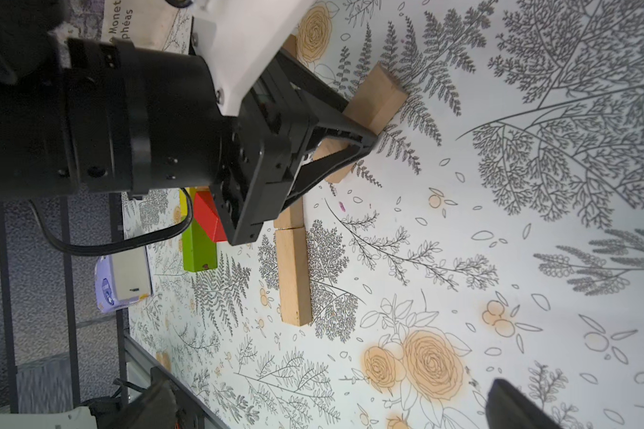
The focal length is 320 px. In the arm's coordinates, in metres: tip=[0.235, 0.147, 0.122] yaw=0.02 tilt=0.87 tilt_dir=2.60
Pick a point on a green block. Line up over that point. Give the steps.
Green block: pixel (201, 254)
Where the gripper would land: (476, 307)
Offset right in the picture: about -0.303 m
Offset up in the picture: about -0.008 m, after correcting for the viewing angle (in raw pixels, the point is above the landing spot)
Picture right, in the arm's axes = (cos(yaw), sin(yaw)) = (cos(0.02), sin(0.02)) = (1.000, 0.020)
Picture up, in the arm's axes = (-sin(yaw), cos(yaw)) = (-0.020, 1.000)
Move = offset right * picture right + offset up * picture up = -0.303 * (1.000, 0.020) + (-0.008) * (-0.020, 1.000) = (-0.303, -0.014) m
Goal = tip + move = (0.235, 0.147) + (-0.303, -0.014) = (-0.068, 0.133) m
Distance to move = sqrt((-0.303)^2 + (-0.014)^2) = 0.303 m
Lined up already (within 0.02 m)? 0.303 >= 0.02, so no
